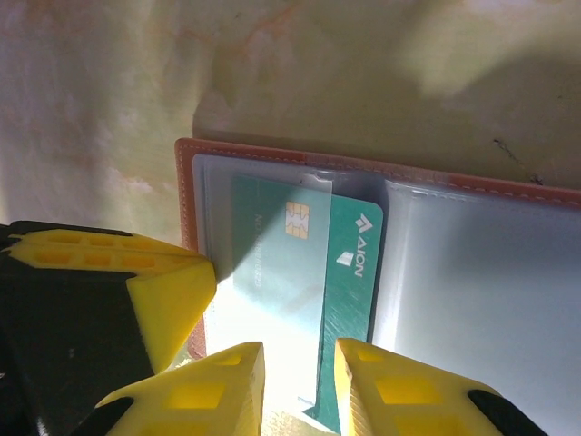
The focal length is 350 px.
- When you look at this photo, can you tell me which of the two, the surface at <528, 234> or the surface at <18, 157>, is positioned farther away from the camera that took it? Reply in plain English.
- I think the surface at <18, 157>.
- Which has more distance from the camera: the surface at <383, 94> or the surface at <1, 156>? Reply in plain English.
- My answer is the surface at <1, 156>.
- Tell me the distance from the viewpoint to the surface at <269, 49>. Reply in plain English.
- That's 4.4 inches.
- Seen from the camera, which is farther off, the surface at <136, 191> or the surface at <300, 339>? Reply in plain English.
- Farther: the surface at <136, 191>
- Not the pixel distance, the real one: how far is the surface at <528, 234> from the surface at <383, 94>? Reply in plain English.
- Roughly 2.0 inches in a straight line.
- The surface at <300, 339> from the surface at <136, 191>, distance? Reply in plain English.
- ~4.2 inches
